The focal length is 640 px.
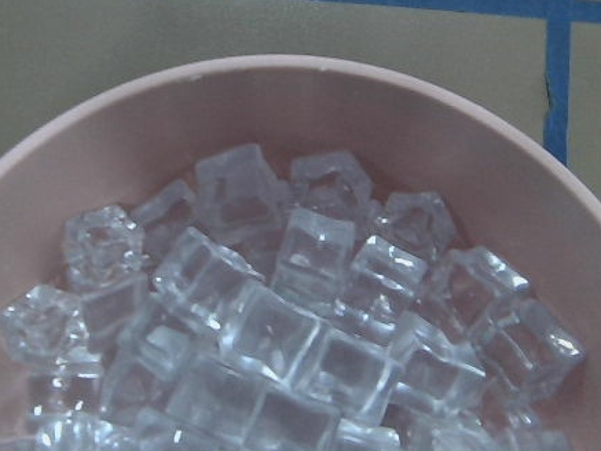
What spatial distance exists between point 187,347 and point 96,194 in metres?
0.054

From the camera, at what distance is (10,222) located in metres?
0.167

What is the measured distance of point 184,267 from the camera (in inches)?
7.76

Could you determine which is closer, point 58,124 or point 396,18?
point 58,124

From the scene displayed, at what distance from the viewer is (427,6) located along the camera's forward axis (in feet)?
0.860

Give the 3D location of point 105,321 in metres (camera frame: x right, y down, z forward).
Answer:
(-0.061, 0.030, 0.199)

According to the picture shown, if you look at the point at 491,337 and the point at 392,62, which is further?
the point at 392,62

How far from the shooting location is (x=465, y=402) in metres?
0.201

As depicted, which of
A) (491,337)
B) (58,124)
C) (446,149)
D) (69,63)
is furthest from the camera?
(69,63)

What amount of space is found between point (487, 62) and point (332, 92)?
0.393 feet

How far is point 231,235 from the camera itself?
20.1cm

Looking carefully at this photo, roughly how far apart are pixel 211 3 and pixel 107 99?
0.391 ft

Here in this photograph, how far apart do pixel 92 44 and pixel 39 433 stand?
149 millimetres

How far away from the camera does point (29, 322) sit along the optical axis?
0.192m

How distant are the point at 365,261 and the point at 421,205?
0.090 feet

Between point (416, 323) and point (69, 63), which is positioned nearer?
point (416, 323)

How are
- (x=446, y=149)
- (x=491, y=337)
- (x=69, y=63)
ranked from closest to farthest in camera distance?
(x=446, y=149) → (x=491, y=337) → (x=69, y=63)

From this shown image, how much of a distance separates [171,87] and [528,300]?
0.126 metres

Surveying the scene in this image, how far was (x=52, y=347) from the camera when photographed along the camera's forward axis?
0.638 feet

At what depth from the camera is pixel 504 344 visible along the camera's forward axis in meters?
0.203

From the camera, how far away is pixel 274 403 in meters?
0.188

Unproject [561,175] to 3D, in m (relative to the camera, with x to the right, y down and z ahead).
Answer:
(0.065, -0.013, 0.162)

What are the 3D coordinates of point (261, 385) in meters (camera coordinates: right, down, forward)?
(-0.011, 0.047, 0.188)
